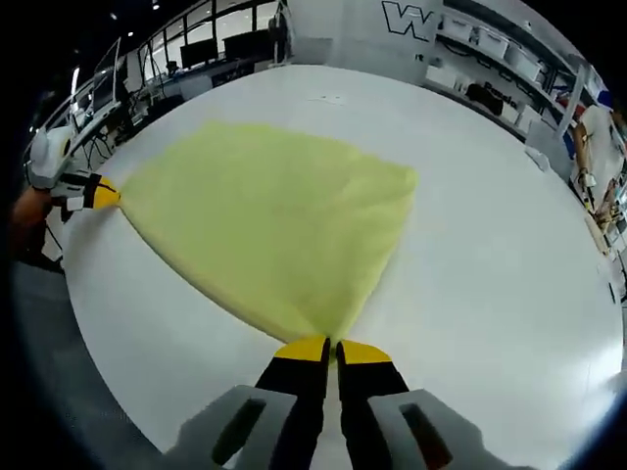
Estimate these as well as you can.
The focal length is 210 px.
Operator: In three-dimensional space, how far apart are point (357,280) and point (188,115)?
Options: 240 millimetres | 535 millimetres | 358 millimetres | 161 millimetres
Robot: 535 millimetres
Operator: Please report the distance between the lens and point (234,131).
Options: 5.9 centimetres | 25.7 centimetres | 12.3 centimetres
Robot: 25.7 centimetres
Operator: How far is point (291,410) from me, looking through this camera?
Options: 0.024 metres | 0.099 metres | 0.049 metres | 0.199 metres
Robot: 0.049 metres
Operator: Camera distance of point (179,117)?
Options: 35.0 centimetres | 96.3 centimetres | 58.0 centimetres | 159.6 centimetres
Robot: 35.0 centimetres
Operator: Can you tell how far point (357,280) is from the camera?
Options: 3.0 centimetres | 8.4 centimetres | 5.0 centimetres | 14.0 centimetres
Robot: 14.0 centimetres
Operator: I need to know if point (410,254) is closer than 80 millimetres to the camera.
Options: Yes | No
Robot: No
